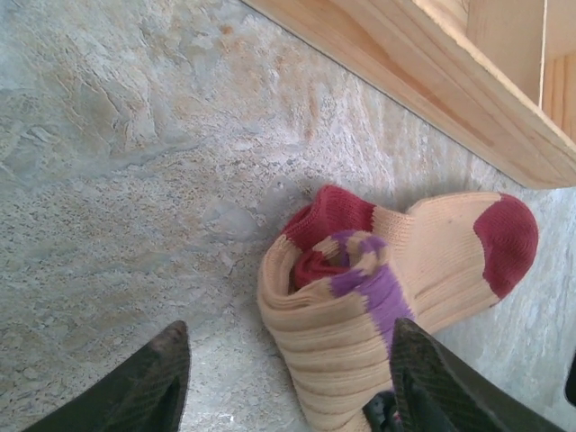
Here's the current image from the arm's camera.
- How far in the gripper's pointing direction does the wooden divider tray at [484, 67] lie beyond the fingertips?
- approx. 4.0 inches
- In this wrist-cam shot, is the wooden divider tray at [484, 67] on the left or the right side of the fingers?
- right
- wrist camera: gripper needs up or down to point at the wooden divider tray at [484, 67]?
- up
